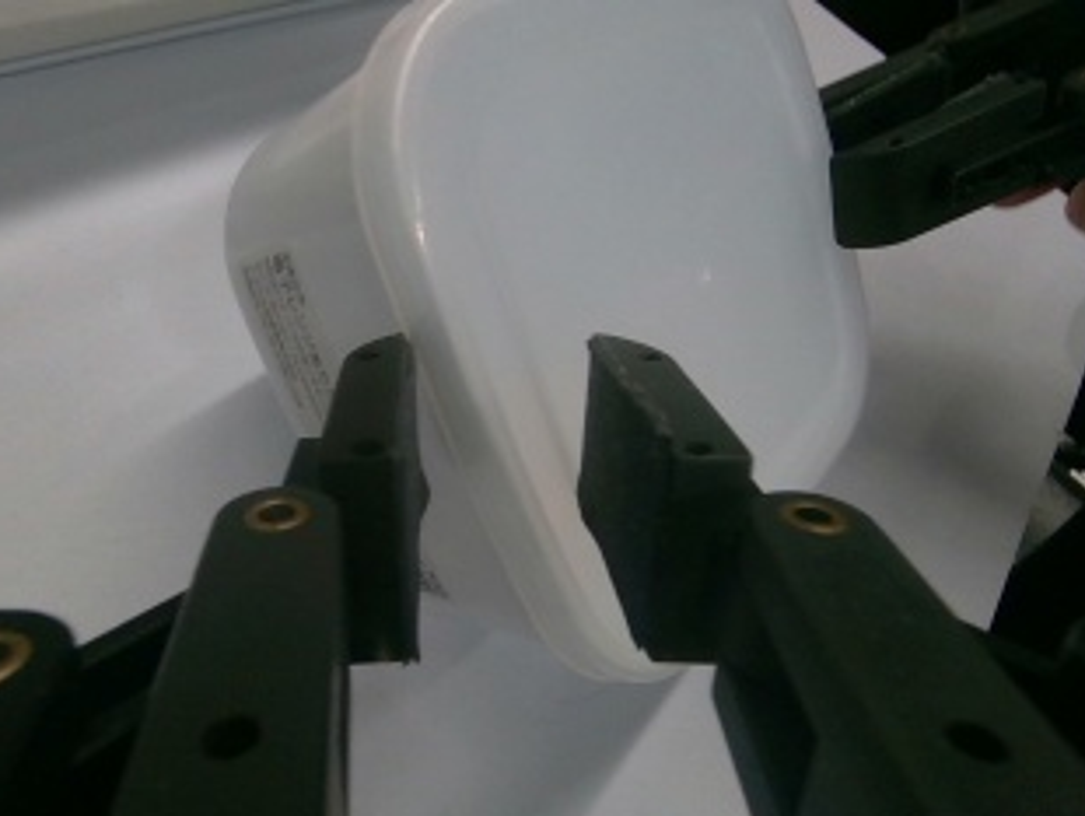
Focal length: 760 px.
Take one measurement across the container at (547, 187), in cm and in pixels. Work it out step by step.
Actual span ≈ 13.9 cm
Edges: (257, 339), (862, 339)
Span in the image = 862 - 257 = 605 px
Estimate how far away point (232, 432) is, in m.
0.177
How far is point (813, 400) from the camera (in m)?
0.175
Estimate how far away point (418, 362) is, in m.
0.112
